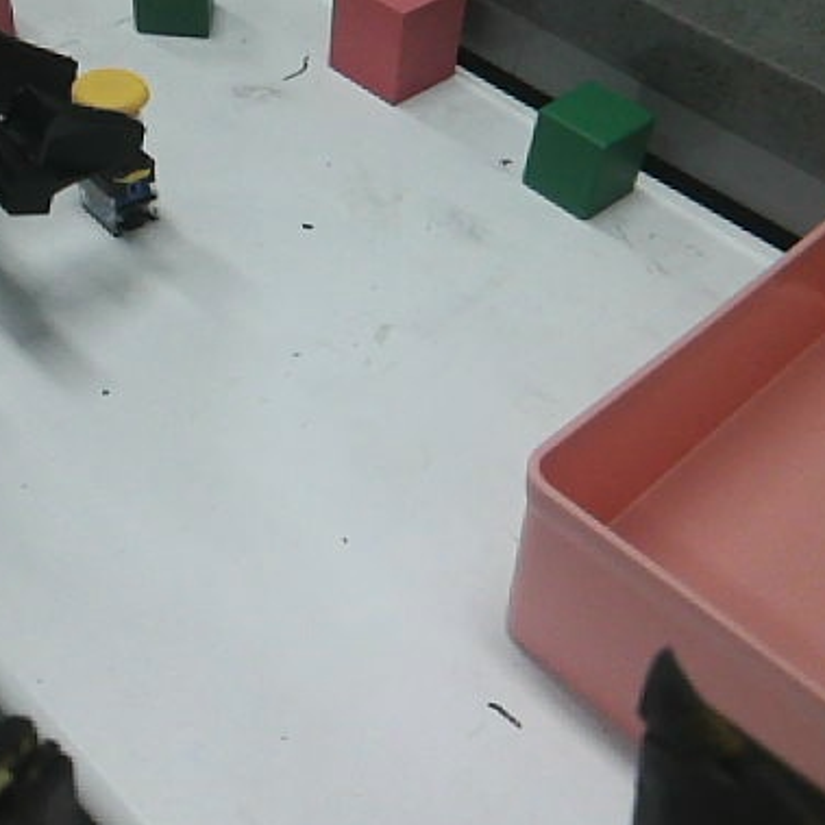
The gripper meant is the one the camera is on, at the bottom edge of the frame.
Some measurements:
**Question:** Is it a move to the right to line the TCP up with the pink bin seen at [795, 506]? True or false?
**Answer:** True.

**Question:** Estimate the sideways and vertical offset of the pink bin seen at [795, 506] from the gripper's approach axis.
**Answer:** Shift 8.2 inches right and 4.2 inches down.

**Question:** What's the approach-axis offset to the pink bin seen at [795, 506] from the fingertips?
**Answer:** Still 14.2 inches.

